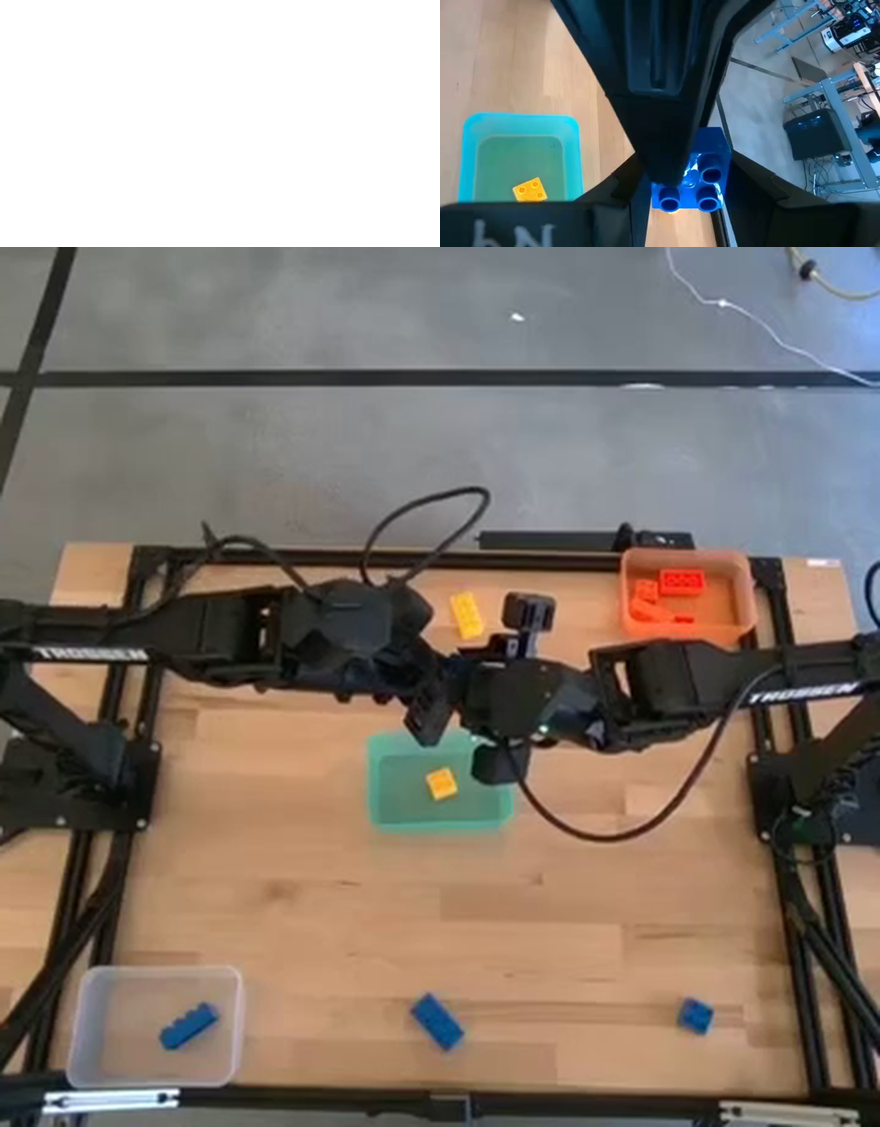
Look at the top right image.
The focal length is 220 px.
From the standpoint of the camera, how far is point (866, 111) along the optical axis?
100.94 inches

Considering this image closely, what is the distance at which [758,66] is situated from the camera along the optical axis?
8.946ft

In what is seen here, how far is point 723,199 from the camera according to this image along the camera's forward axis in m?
0.096

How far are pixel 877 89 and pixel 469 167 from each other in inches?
115.84

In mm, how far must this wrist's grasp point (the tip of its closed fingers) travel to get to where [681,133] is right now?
46

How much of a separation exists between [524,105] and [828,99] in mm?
2965

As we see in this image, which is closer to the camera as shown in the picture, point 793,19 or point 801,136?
point 801,136

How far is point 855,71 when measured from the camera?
230.3cm

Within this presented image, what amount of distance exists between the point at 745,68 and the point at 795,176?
129.4cm

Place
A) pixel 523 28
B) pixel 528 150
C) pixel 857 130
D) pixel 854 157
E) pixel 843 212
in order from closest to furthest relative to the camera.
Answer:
1. pixel 843 212
2. pixel 528 150
3. pixel 523 28
4. pixel 854 157
5. pixel 857 130

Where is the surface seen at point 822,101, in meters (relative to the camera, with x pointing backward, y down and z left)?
(-2.655, -0.264, -1.980)

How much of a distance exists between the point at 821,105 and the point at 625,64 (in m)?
3.292

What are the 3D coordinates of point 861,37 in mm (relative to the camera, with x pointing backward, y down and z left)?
(-3541, -1389, -3269)

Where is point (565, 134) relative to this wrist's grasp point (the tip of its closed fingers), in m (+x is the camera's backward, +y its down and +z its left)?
(-0.234, -0.002, 0.154)

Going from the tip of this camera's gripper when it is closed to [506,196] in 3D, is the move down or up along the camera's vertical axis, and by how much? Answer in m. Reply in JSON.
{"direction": "down", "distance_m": 0.080}

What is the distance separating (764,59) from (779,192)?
326.1cm

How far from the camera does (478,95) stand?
321 millimetres

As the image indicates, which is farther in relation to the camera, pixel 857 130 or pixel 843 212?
pixel 857 130

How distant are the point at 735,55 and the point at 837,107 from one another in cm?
121.2

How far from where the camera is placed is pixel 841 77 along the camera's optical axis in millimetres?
2410

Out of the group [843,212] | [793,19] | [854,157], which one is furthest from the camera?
[793,19]

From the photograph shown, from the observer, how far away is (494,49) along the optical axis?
0.357m

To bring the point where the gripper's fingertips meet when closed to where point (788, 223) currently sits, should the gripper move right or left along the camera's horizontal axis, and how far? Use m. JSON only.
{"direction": "right", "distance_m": 0.021}

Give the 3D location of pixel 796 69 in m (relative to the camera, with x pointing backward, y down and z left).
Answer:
(-3.320, -0.826, -2.079)

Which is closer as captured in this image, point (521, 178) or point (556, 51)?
point (521, 178)

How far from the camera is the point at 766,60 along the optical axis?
292.4 centimetres

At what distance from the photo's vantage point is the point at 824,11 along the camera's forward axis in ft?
10.655
